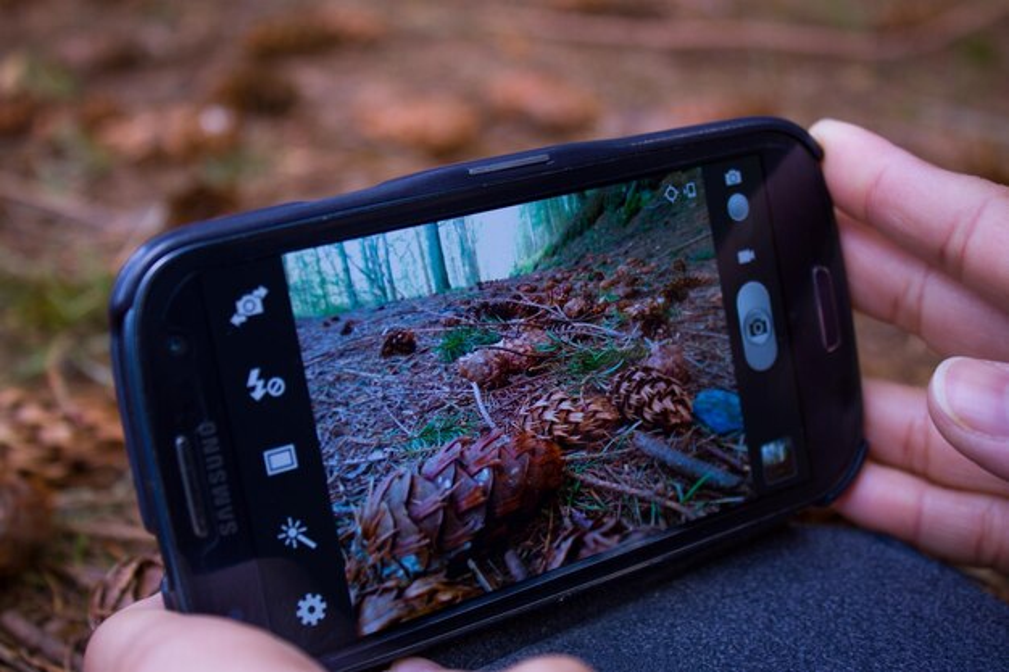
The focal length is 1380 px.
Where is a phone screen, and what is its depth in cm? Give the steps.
Pixel: (508, 394)
Endpoints: (247, 476), (779, 306)
Size in pixels = √((779 − 247)² + (476 − 306)²) = 559 px
Actual size ≈ 10.2 cm
Depth = focal length × actual size ÷ size in pixels = 1380 × 10.2 ÷ 559 = 25.2 cm
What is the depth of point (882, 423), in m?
0.29
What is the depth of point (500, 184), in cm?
25.3
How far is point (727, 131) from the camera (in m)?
0.27
